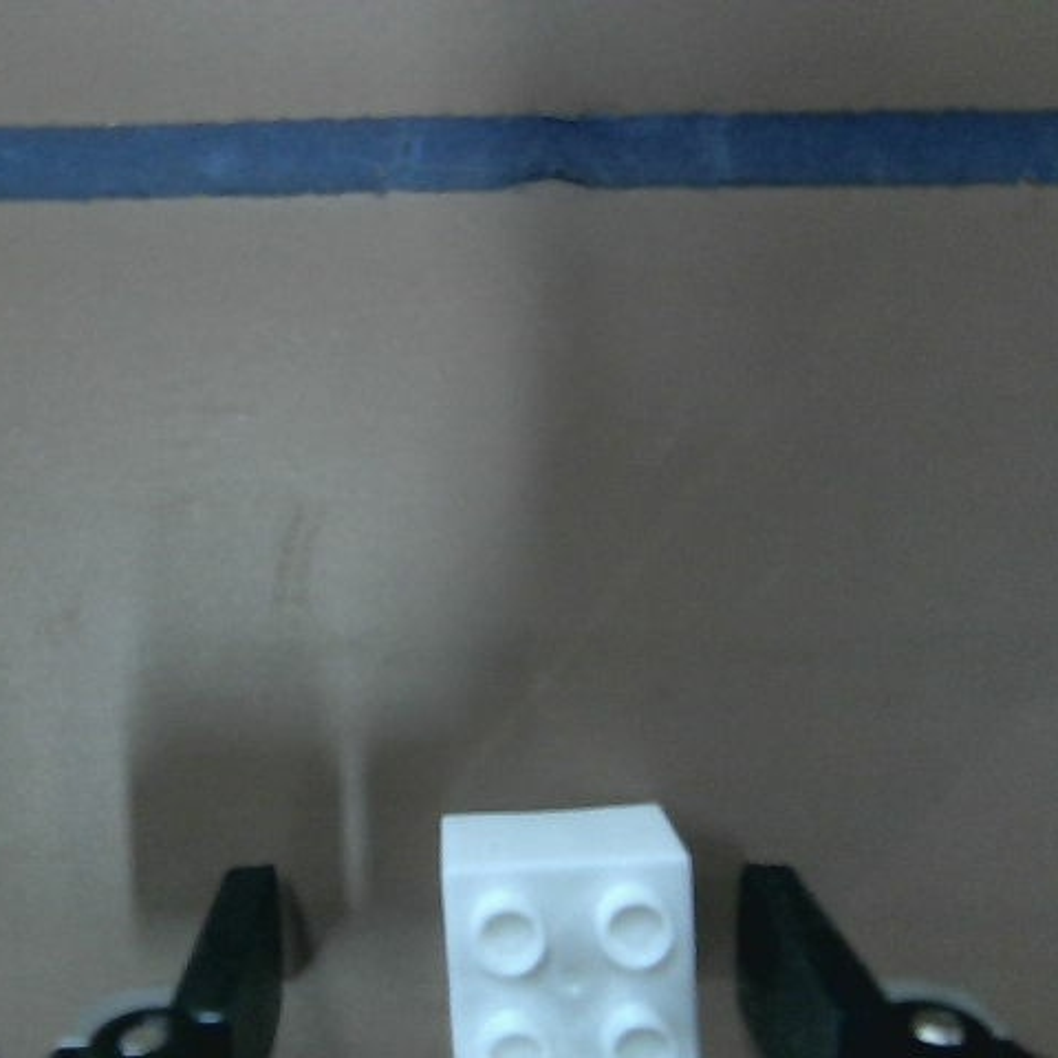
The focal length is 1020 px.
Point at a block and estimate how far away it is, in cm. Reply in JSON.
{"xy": [567, 904], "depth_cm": 13.8}
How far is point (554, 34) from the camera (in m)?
0.150
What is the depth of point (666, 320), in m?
0.153
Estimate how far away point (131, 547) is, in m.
0.158
